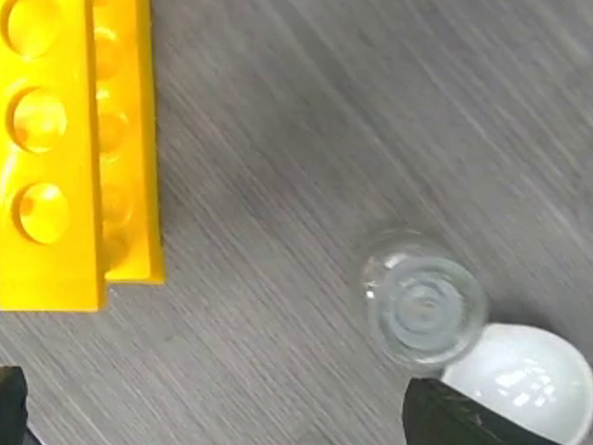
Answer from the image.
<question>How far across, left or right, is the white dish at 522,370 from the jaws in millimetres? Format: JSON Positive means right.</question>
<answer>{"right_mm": 132}</answer>
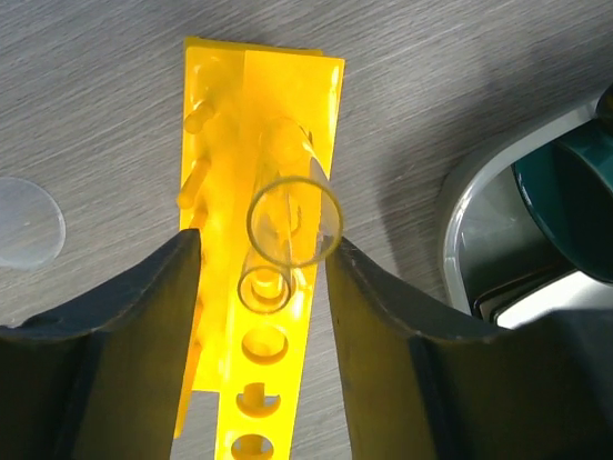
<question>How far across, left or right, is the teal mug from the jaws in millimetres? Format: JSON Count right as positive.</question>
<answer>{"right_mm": 183}</answer>
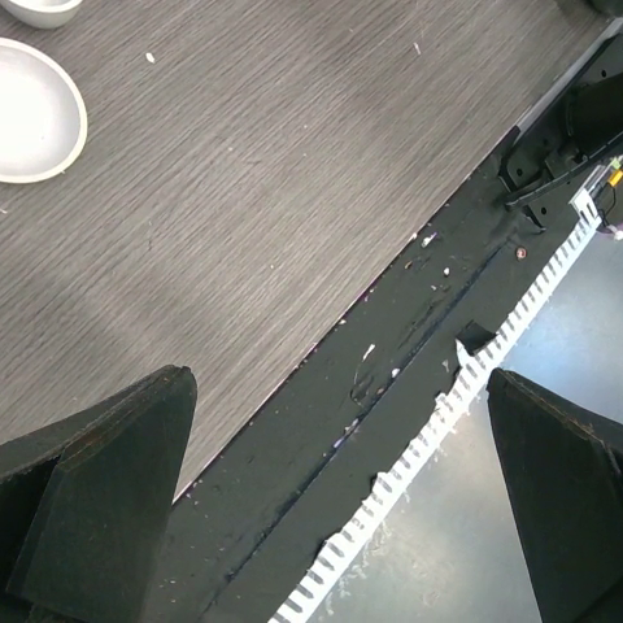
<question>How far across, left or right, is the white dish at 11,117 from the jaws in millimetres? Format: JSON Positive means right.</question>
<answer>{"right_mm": -158}</answer>
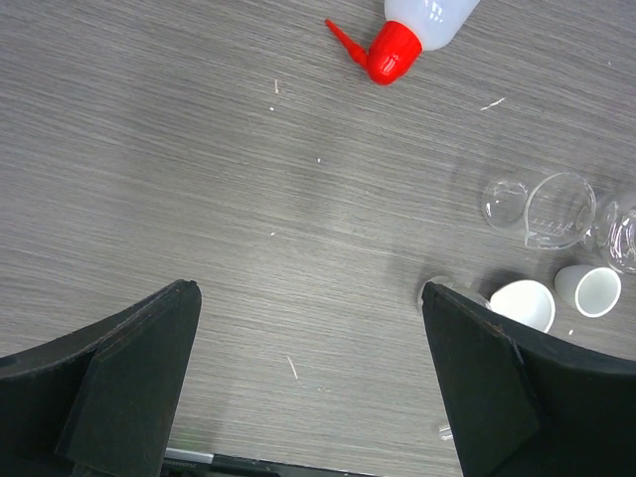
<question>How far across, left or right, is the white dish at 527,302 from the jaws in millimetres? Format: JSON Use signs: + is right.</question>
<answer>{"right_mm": 196}</answer>
